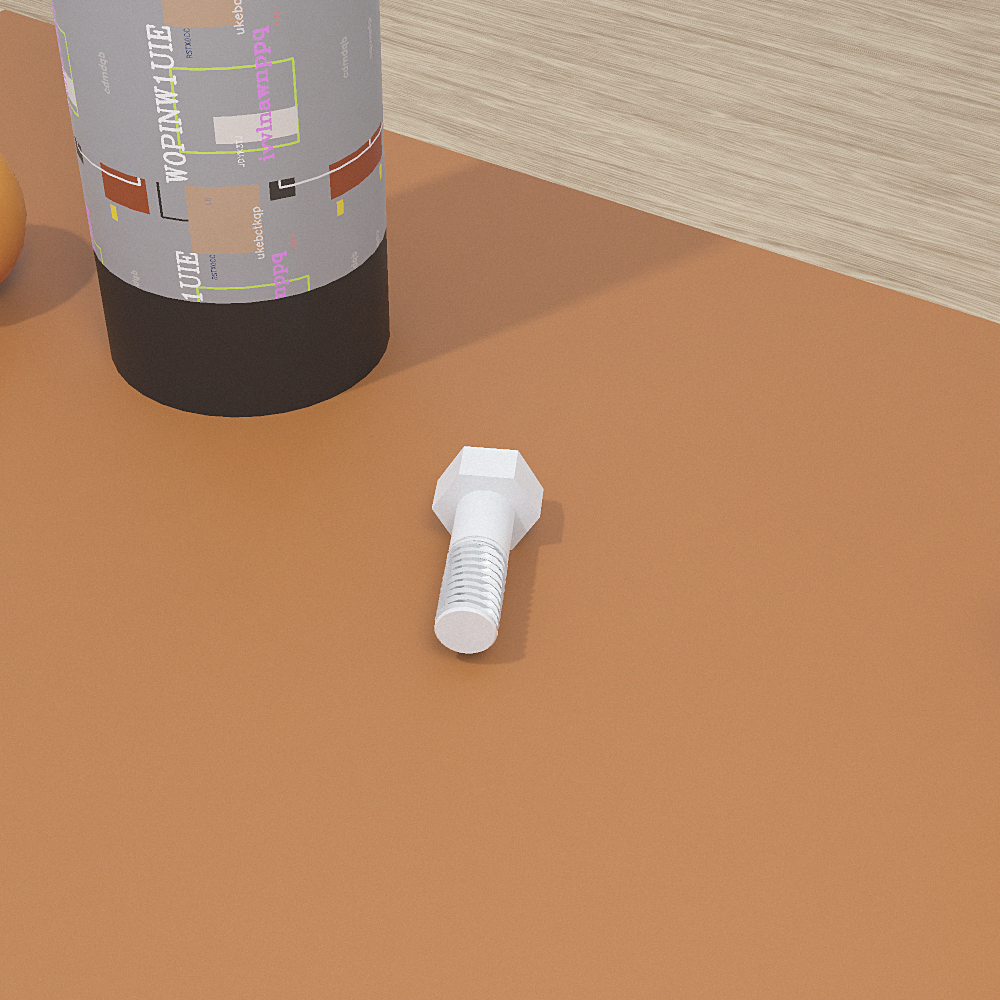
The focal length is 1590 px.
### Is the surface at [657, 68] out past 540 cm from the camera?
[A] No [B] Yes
A

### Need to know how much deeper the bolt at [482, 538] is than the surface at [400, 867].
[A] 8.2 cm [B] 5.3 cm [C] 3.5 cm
B

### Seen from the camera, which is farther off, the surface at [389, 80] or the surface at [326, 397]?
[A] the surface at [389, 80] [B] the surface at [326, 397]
A

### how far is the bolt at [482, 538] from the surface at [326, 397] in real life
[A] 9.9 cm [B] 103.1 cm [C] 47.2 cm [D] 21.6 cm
A

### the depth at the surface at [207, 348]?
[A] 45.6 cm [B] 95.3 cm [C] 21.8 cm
A

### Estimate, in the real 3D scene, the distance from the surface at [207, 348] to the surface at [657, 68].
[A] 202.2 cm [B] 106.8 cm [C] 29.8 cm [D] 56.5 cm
A

